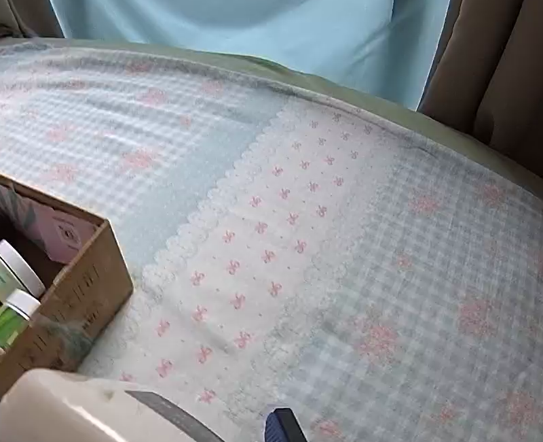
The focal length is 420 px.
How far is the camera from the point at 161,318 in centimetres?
37.3

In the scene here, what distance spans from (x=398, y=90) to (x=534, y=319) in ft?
2.01

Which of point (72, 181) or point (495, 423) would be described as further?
point (72, 181)

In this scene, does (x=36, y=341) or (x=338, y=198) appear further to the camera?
(x=338, y=198)

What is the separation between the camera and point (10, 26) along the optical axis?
95.1cm

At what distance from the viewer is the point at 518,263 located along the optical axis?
0.45 metres

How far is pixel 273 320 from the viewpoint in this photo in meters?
0.38

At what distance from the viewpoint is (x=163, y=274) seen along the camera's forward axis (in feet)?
1.33

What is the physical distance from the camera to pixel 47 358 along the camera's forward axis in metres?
0.28

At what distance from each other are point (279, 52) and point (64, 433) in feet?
3.23

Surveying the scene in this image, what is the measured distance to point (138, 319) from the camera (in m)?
0.37

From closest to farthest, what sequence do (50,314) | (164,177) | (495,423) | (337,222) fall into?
(50,314), (495,423), (337,222), (164,177)

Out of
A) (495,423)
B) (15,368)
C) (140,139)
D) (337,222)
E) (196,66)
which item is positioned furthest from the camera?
(196,66)

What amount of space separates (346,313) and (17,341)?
0.947ft

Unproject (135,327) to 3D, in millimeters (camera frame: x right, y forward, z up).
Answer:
(-127, 367, -98)

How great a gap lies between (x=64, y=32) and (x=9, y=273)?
115.6 cm

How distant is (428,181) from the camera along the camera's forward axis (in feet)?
1.74

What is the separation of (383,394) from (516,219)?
329 millimetres

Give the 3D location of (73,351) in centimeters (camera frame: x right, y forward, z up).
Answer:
(-17.2, 32.1, -11.1)

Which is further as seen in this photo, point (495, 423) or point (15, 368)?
point (495, 423)

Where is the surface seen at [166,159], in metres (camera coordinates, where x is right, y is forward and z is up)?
(-0.132, 0.528, 0.082)

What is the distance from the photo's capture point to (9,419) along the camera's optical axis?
0.06m

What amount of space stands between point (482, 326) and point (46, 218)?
0.45m
